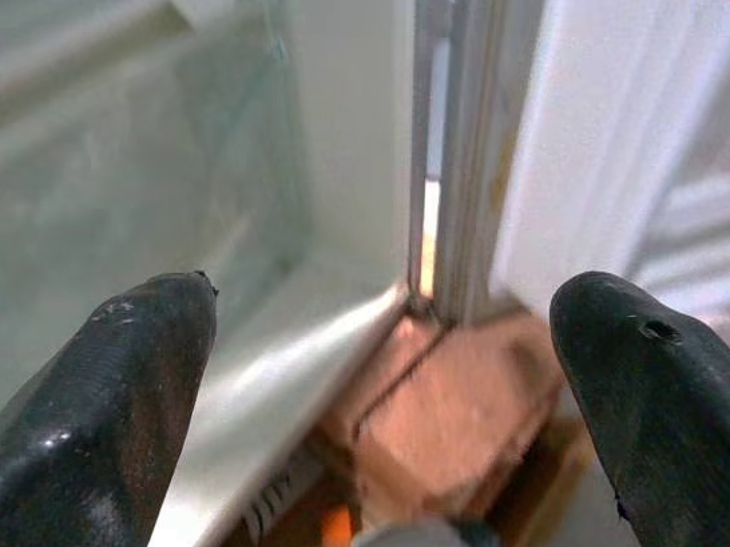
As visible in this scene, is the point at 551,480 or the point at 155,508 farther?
the point at 551,480

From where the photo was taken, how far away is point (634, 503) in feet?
0.258

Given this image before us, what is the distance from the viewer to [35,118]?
218mm

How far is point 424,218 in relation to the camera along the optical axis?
0.362 m

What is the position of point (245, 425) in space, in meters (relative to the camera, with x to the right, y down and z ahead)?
(-0.079, 0.101, 0.358)

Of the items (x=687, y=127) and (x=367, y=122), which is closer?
(x=687, y=127)

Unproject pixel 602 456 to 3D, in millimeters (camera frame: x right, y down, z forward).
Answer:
(38, 30, 88)

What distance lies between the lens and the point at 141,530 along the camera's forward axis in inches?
2.80

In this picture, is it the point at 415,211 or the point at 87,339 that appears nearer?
the point at 87,339

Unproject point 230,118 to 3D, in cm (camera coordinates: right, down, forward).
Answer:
(-8.0, -9.2, 32.0)

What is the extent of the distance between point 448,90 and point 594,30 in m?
0.077

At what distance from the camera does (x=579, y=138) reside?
258mm

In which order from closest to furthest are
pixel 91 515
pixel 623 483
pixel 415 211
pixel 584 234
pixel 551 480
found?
pixel 91 515 < pixel 623 483 < pixel 584 234 < pixel 415 211 < pixel 551 480

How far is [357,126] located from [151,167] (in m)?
0.122

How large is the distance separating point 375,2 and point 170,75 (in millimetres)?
106

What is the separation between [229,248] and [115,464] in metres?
0.328

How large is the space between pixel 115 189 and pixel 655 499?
270mm

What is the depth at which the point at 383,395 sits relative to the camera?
1.379ft

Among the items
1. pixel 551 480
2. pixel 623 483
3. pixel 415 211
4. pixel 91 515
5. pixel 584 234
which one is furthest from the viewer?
pixel 551 480

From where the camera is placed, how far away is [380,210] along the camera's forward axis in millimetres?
376

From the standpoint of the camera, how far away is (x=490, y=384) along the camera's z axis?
42.0 cm

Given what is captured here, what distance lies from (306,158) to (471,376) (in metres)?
0.207

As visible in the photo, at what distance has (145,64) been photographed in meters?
0.249
